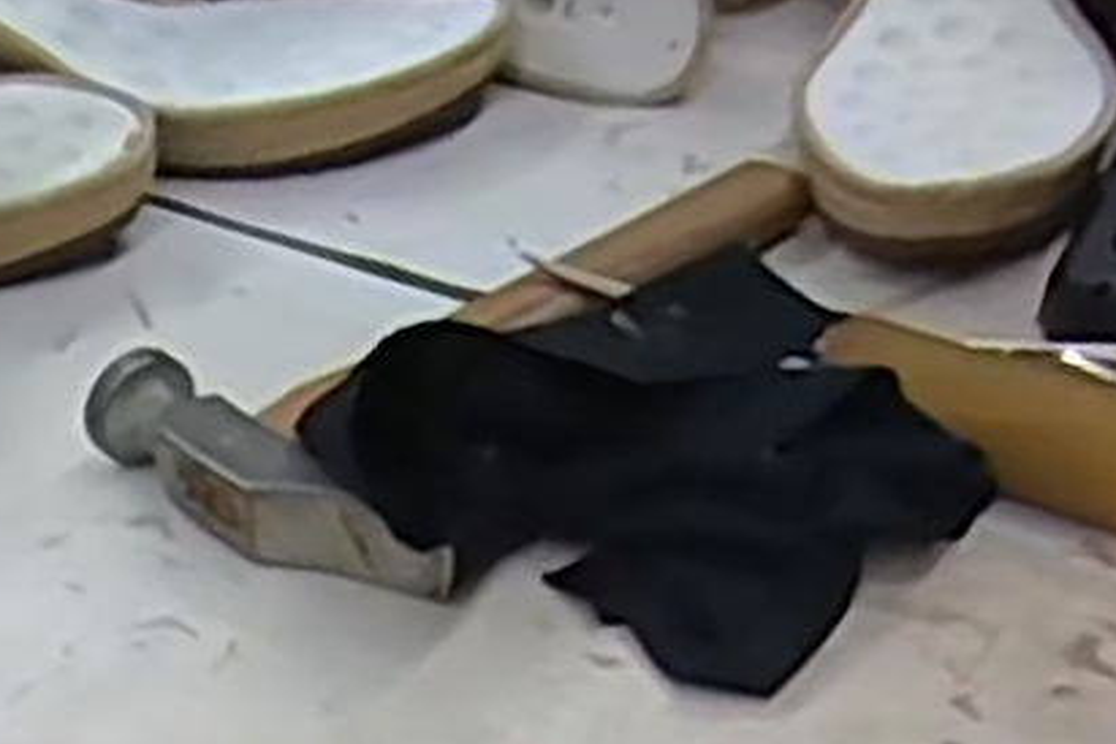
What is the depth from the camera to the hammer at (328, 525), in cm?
47.6
